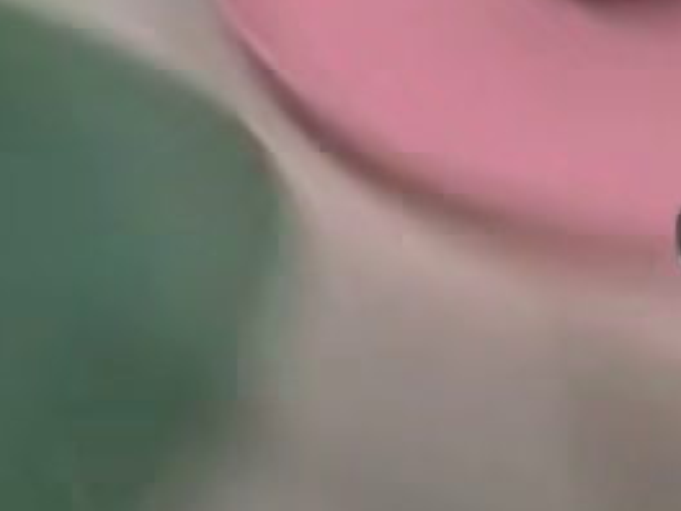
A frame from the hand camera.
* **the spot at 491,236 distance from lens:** 19 centimetres
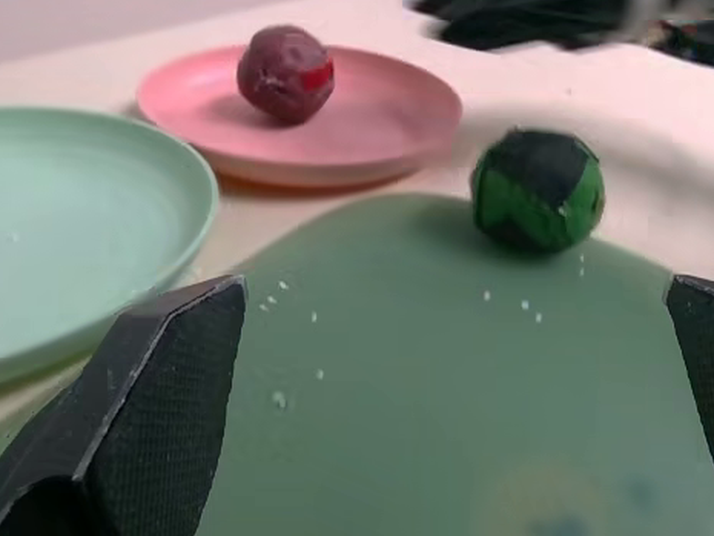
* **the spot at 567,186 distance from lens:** 24 centimetres
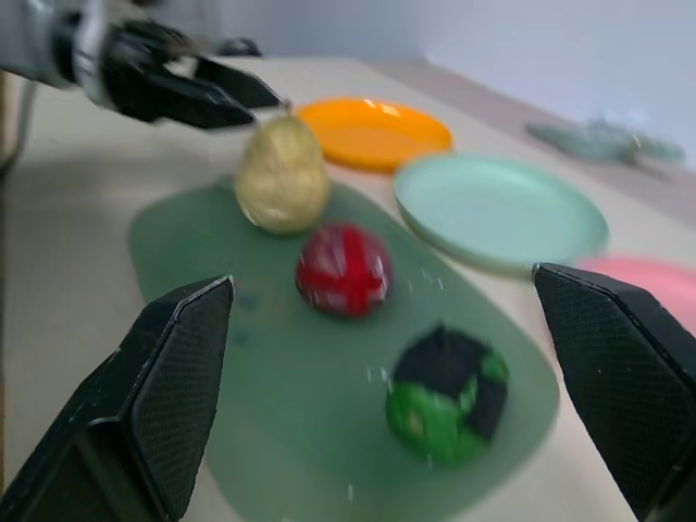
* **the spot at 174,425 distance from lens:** 7 centimetres
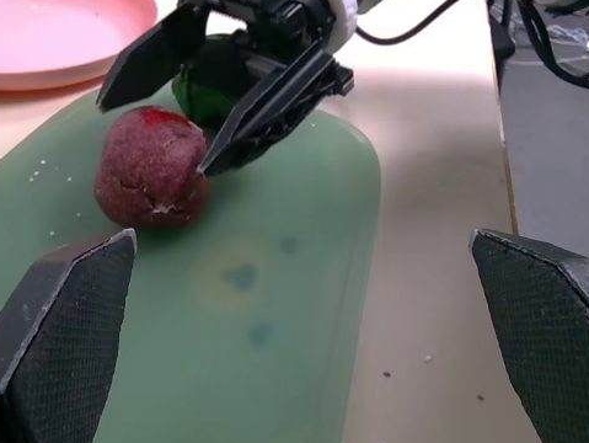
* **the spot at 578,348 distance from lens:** 7 centimetres
